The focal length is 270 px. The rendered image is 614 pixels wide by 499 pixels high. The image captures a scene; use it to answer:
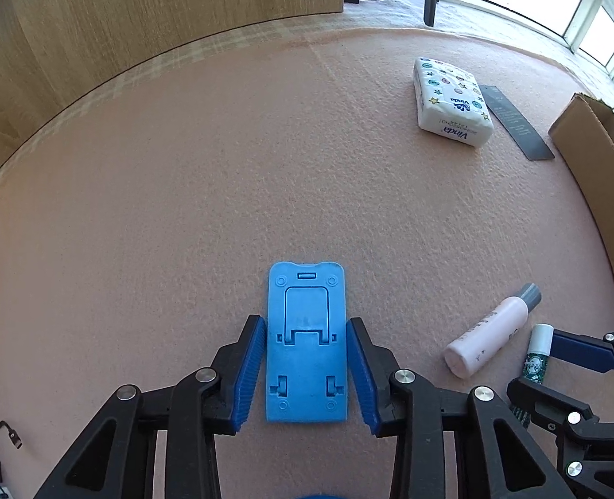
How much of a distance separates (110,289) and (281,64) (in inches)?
8.74

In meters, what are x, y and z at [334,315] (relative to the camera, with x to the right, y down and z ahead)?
(0.013, 0.030, 0.123)

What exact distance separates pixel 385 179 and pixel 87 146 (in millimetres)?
258

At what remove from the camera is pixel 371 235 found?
145 mm

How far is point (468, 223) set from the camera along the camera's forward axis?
14.7 centimetres

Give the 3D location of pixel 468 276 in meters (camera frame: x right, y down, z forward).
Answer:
(0.092, 0.015, 0.136)

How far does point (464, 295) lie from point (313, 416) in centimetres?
10.2

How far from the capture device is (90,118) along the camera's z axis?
0.643ft

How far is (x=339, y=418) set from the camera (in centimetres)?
10.8

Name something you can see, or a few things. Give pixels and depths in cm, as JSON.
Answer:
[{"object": "blue phone stand", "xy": [305, 348], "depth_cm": 11.8}]

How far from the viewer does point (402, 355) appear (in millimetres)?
123

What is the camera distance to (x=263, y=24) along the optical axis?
0.240 m

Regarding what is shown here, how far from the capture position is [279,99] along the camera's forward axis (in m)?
0.182

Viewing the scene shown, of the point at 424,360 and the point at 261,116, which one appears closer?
the point at 424,360

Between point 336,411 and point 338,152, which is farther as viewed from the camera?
point 338,152

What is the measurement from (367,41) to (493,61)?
0.177 metres

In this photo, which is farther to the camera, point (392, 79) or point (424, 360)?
point (392, 79)

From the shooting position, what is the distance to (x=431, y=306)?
131 mm
